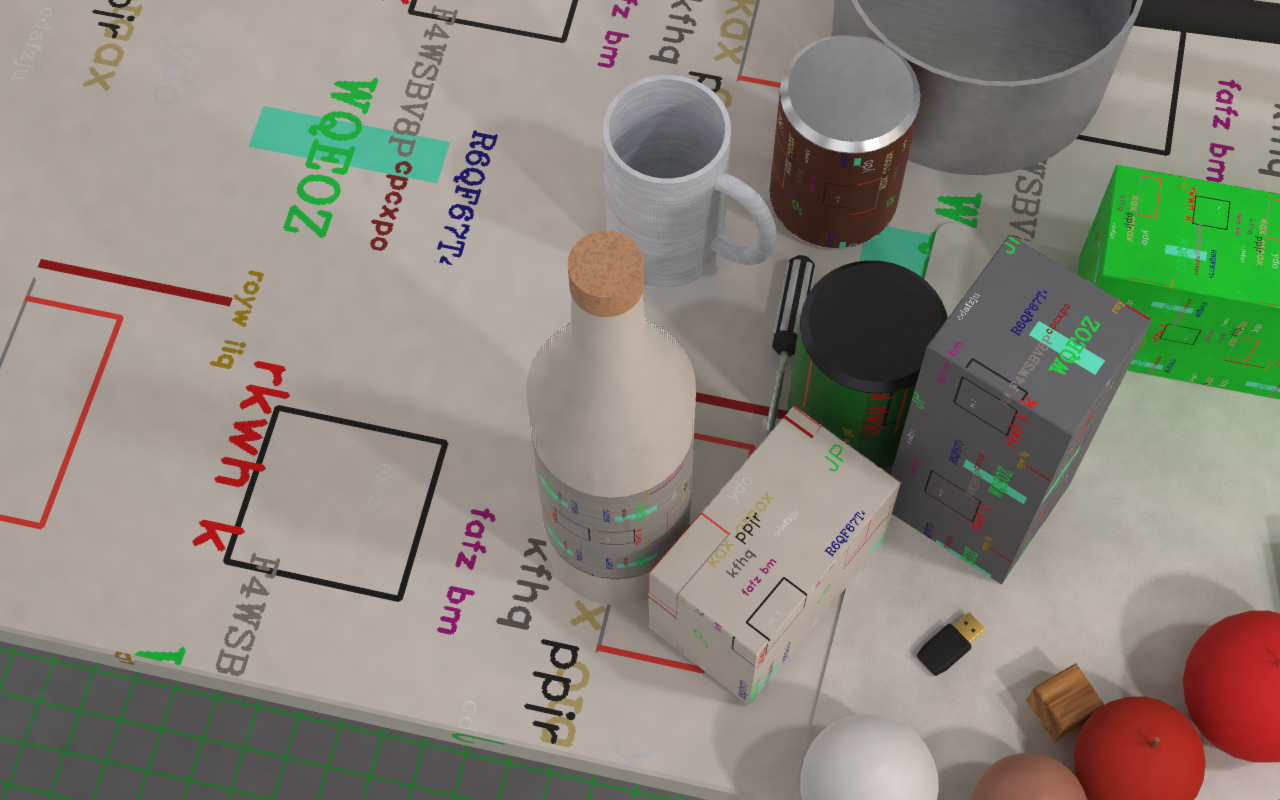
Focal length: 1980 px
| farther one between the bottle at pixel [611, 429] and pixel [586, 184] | pixel [586, 184] |
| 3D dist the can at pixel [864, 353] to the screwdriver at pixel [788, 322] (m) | 0.12 |
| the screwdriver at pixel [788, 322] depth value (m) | 1.09 |
